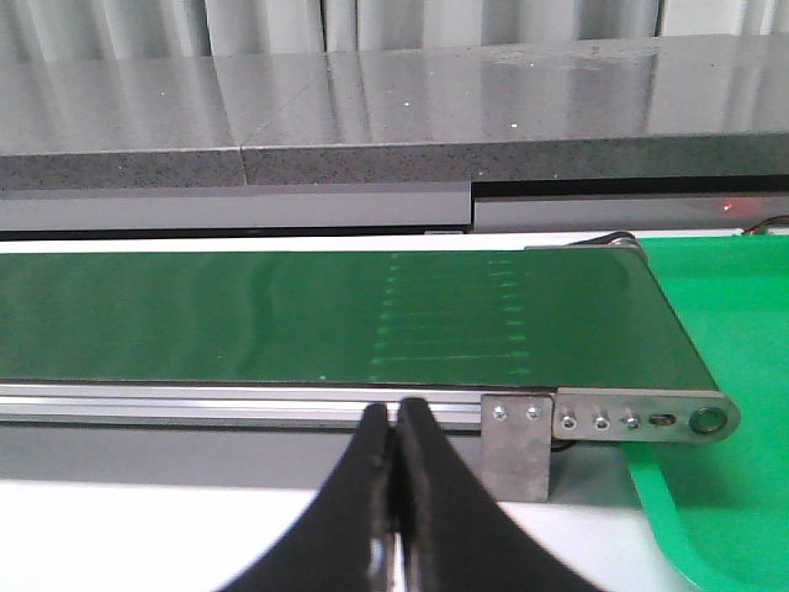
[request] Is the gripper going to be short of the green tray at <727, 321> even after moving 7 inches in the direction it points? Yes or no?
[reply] yes
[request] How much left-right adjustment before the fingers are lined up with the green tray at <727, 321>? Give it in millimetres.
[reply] 241 millimetres right
